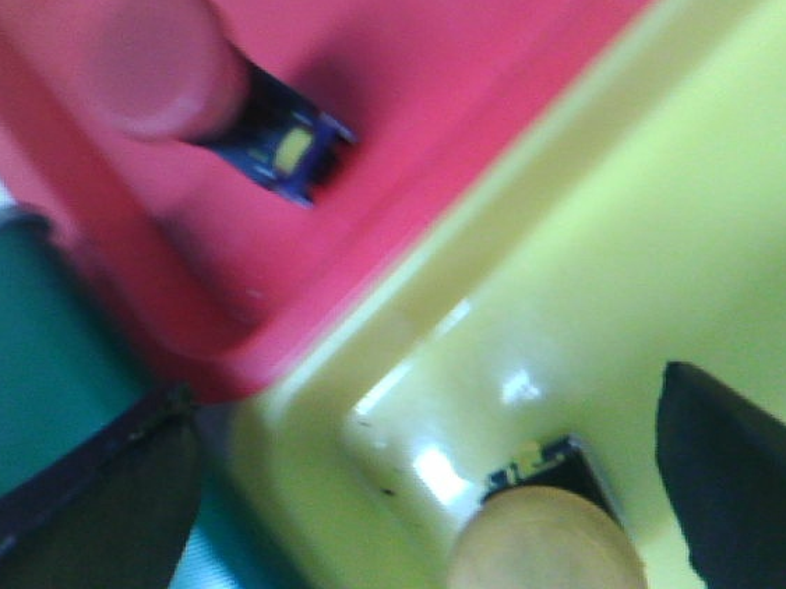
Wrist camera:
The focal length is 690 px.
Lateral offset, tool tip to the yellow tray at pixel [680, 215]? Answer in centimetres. right: 7.3 cm
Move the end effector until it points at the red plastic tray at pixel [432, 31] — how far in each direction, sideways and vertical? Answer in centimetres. left: 0.0 cm; up: 5.5 cm
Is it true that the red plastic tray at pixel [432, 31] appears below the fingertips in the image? no
